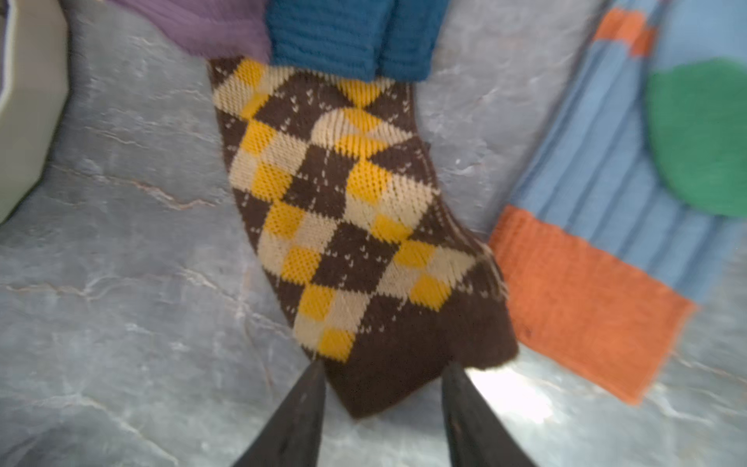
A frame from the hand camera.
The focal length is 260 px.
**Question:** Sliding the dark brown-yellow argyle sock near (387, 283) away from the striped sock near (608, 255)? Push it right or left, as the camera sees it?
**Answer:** left

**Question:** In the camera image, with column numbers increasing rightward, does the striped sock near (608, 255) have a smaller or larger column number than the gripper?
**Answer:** larger

